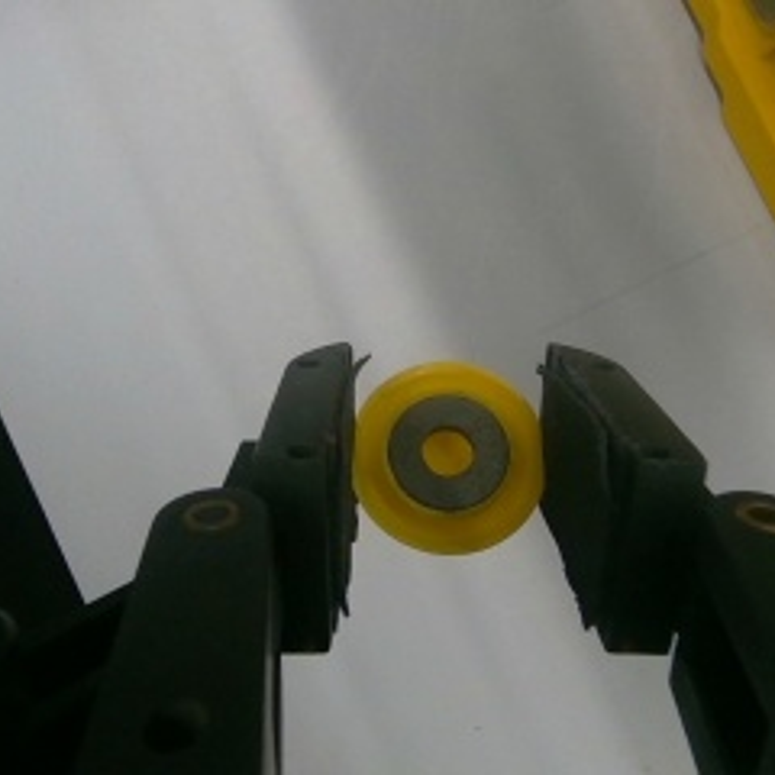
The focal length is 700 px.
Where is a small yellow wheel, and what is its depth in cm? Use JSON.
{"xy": [447, 479], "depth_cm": 8.7}
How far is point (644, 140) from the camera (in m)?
0.29
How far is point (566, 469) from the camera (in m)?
0.09
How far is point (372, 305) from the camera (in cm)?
28.4
